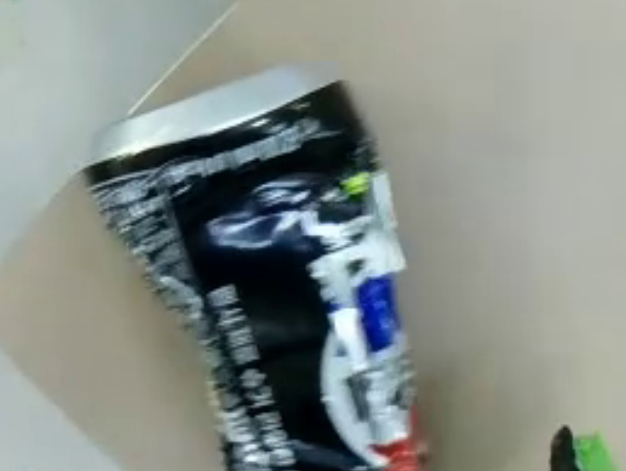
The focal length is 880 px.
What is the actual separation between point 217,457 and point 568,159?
0.103m

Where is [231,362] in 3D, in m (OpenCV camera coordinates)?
(-0.014, 0.022, 0.151)

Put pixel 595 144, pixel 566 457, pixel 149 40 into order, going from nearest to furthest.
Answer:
pixel 566 457 → pixel 595 144 → pixel 149 40

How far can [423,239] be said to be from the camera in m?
0.191

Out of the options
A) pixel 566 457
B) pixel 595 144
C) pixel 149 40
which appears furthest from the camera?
pixel 149 40

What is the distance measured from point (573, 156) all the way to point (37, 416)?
1.082 m

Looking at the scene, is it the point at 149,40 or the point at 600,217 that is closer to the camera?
the point at 600,217

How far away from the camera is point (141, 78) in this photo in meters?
1.054

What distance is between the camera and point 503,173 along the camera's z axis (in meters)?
0.188

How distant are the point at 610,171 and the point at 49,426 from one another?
1082 mm

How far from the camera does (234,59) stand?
0.188 m

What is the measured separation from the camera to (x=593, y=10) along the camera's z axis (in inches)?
7.16

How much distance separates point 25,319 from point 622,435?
0.142m

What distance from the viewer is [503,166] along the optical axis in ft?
0.617

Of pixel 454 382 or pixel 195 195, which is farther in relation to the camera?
pixel 454 382

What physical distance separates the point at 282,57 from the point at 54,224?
6.3 centimetres

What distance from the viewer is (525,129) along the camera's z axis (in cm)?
18.7

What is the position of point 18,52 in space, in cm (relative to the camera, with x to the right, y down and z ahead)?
(-37.1, -23.3, 105.5)

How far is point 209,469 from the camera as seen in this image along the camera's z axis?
0.197 m

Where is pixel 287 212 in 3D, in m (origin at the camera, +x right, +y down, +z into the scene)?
(-0.004, -0.004, 0.145)

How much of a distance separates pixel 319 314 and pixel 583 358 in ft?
0.250

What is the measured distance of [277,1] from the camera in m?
0.185

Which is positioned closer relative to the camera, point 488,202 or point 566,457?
point 566,457
